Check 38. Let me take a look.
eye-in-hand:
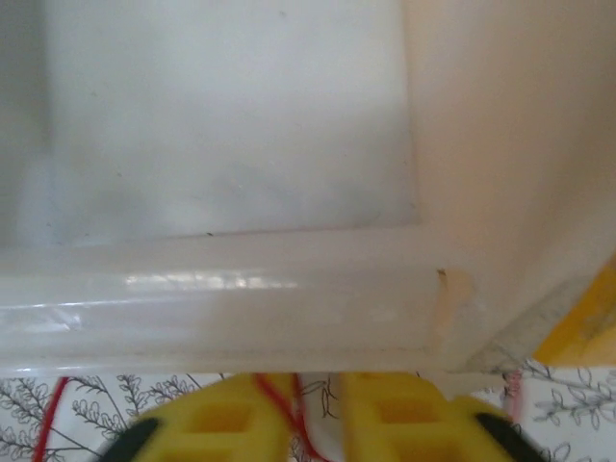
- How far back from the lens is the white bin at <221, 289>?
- 5.7 cm.
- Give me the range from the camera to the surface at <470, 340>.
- 5.7 cm.
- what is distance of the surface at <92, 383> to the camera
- 10.6 cm.
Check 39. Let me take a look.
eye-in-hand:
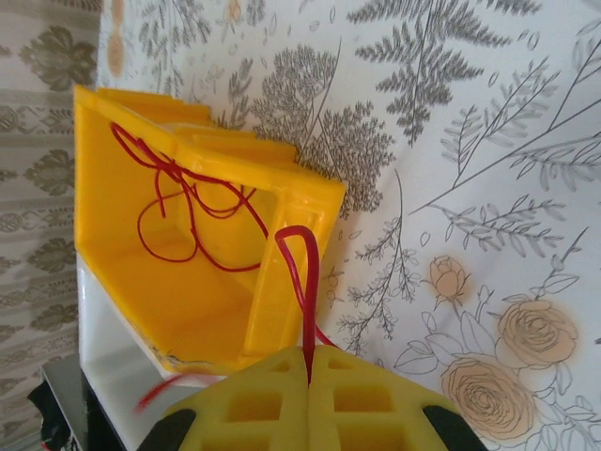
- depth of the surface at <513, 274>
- 14.7 cm.
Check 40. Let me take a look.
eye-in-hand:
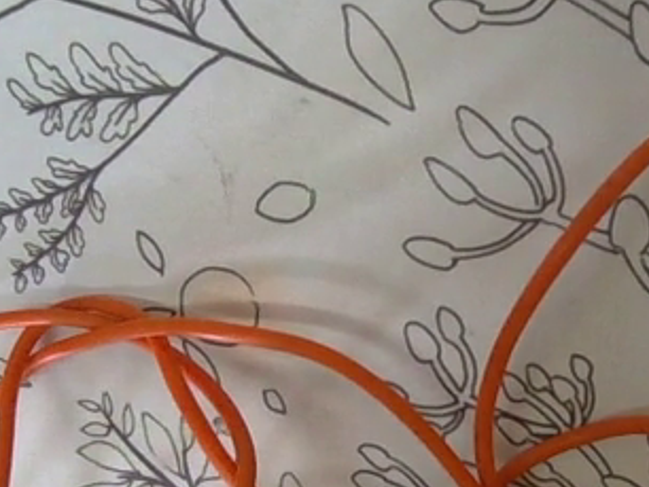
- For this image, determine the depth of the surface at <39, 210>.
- 9.6 cm.
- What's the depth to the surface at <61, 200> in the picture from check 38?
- 10.3 cm.
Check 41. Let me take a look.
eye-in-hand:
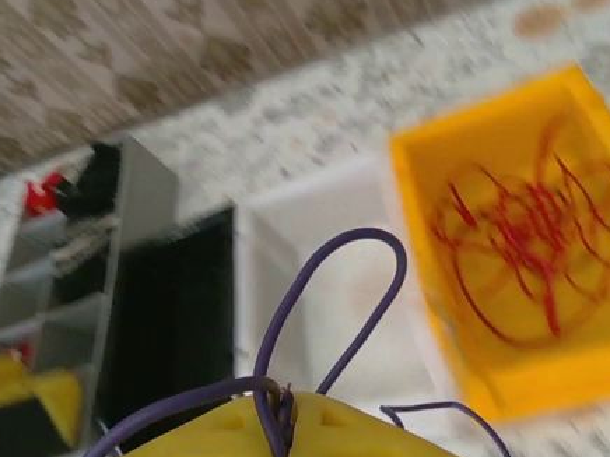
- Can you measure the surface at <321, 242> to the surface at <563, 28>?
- 25.9 cm.
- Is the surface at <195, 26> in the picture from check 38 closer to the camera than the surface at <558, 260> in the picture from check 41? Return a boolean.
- True
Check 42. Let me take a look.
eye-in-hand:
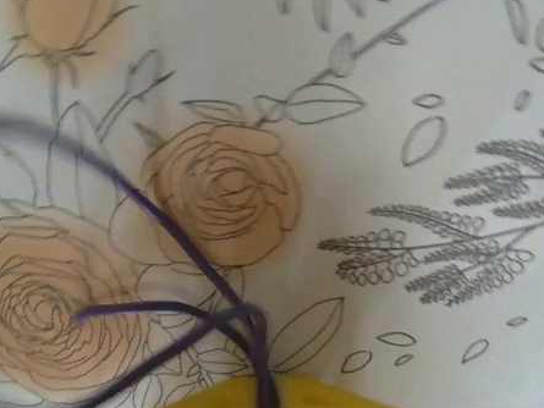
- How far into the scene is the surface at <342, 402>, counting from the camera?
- 7.7 cm.
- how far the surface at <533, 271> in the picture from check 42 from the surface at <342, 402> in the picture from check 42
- 3.9 cm.
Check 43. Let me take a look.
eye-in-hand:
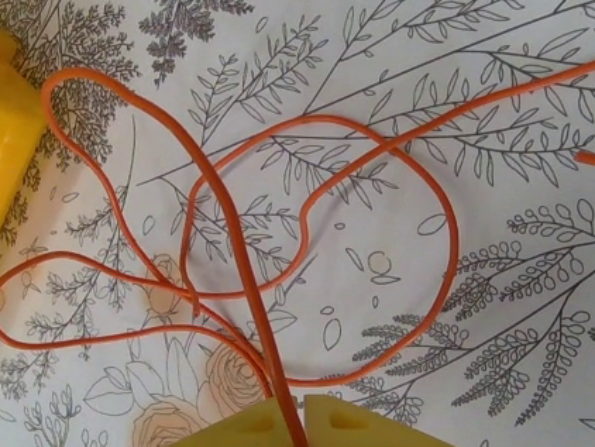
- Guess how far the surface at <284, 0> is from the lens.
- 14.5 cm.
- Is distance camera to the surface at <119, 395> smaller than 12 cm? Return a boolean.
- False
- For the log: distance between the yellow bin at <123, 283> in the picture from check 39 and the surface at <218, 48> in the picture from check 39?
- 16.9 cm.
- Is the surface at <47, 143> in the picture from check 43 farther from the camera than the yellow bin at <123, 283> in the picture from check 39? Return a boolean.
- False
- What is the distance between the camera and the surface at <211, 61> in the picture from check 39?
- 25.5 cm.
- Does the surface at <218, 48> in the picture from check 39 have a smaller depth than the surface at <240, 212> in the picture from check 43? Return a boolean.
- False
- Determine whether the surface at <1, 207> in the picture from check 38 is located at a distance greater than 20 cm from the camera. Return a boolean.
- False
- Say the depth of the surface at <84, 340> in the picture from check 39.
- 30.6 cm.
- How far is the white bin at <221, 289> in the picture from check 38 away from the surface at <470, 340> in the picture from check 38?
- 3.9 cm.
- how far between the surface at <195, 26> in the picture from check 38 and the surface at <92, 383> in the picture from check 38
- 10.3 cm.
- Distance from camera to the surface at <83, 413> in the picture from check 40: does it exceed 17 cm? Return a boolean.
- False
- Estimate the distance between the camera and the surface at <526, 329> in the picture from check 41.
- 34.2 cm.
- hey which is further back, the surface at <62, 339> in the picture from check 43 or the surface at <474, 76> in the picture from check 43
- The surface at <62, 339> in the picture from check 43.
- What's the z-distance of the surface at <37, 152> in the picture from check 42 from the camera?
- 8.0 cm.
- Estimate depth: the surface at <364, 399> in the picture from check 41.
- 36.9 cm.
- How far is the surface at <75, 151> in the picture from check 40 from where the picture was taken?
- 9.4 cm.
